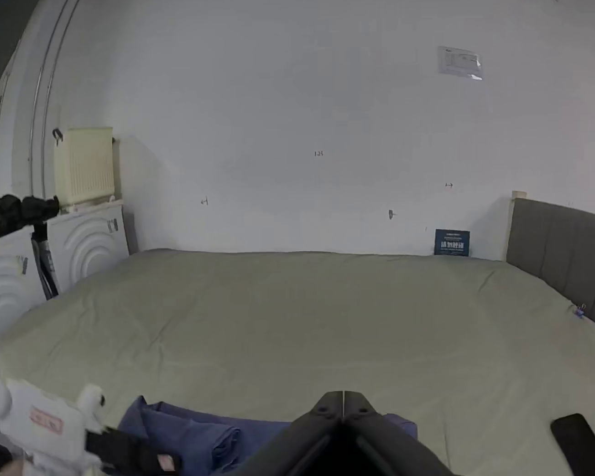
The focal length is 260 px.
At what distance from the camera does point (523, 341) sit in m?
0.38

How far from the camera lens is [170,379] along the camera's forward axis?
1.345 ft

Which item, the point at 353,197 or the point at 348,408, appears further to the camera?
the point at 353,197

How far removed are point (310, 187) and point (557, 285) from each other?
3.638ft

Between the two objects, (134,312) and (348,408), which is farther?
(134,312)

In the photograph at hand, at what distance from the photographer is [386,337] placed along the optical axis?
19.53 inches

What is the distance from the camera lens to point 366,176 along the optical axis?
3.829 ft

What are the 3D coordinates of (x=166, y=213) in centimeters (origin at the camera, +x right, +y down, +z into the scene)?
(-81.4, -17.2, 151.1)

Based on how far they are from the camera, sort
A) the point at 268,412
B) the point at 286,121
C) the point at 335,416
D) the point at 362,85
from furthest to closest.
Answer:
the point at 286,121 → the point at 362,85 → the point at 268,412 → the point at 335,416

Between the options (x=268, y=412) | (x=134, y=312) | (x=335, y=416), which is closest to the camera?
(x=335, y=416)

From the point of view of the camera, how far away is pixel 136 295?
2.660 feet

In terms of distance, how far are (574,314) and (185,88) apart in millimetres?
1994

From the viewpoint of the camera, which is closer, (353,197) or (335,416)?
(335,416)

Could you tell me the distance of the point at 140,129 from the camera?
146.0cm

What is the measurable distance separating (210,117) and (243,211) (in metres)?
0.57

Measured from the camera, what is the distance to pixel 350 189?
119.8 centimetres

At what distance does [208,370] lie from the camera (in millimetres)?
436

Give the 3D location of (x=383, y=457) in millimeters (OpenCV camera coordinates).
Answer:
(22, 61, 52)

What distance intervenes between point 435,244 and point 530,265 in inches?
18.80

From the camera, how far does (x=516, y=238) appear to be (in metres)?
0.85

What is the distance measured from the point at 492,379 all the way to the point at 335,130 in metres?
1.15

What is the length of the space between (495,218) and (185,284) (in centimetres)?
140.4

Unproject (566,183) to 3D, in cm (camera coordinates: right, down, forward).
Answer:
(137.4, -37.7, 84.4)
